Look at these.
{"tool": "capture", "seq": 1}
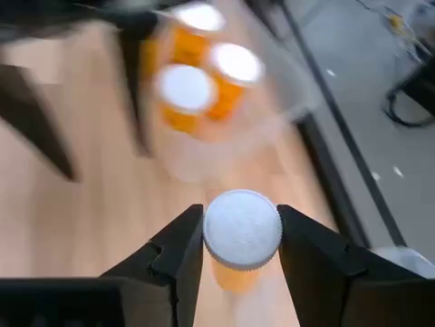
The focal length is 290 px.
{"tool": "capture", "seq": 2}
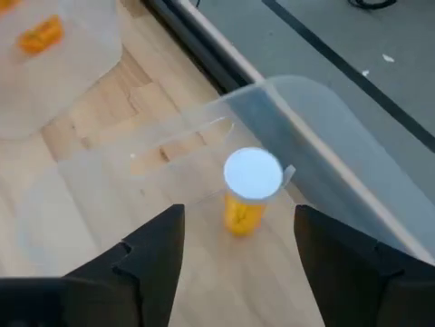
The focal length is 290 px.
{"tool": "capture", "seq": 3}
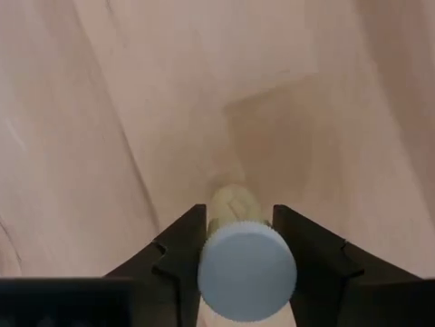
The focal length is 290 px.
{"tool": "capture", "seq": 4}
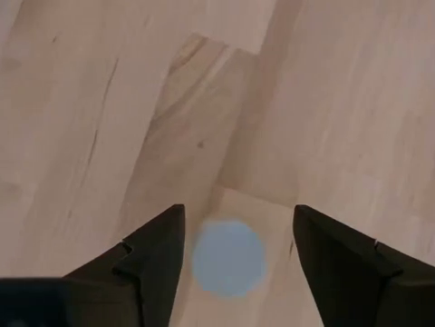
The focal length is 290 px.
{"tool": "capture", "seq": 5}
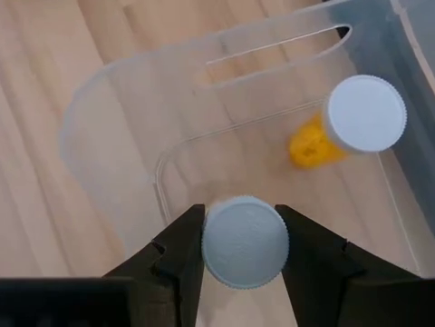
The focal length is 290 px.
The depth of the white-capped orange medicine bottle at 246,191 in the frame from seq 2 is 120mm.
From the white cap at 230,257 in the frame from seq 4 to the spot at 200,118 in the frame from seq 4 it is 73mm.
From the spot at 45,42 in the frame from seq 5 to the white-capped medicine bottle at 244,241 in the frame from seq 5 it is 159mm.
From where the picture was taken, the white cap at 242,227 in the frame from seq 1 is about 91mm away.
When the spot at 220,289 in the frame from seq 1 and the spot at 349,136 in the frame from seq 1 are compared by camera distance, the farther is the spot at 349,136 in the frame from seq 1.
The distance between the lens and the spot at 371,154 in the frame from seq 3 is 125mm.
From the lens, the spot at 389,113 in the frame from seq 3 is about 122mm away.
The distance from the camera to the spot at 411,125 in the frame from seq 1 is 1730mm.
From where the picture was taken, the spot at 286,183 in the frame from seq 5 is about 153mm away.
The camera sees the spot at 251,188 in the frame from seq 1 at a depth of 289mm.
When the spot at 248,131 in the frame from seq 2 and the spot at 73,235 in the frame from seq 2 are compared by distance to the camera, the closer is the spot at 73,235 in the frame from seq 2.
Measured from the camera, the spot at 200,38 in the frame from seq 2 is 234mm away.
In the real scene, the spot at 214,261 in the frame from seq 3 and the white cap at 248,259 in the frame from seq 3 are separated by 8mm, point to point.
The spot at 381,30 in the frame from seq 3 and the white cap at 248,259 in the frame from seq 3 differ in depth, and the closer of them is the white cap at 248,259 in the frame from seq 3.
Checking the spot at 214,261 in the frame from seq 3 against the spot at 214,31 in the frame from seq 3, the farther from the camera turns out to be the spot at 214,31 in the frame from seq 3.
